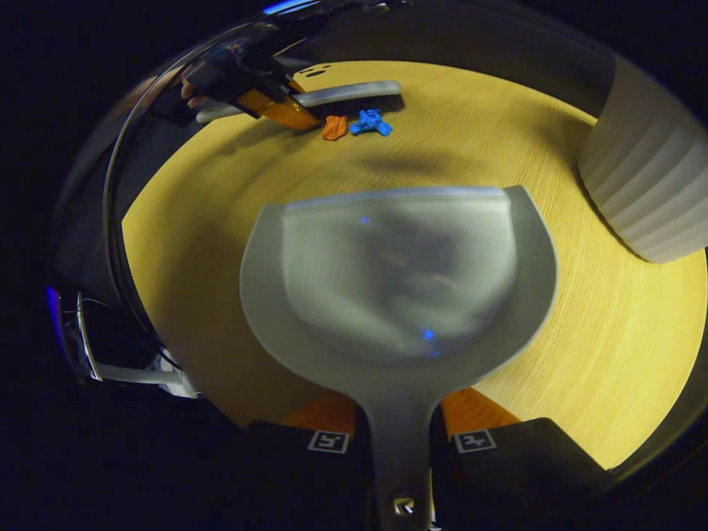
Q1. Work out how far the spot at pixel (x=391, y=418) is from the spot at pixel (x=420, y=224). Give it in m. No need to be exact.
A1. 0.14

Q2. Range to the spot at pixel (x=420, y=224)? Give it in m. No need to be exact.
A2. 0.16

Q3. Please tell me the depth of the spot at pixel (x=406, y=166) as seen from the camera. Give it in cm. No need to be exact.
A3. 19

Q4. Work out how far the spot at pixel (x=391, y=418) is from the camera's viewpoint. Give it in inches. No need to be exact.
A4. 3

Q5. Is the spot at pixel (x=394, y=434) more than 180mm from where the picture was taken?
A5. No.

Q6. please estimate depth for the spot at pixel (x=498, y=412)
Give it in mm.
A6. 70

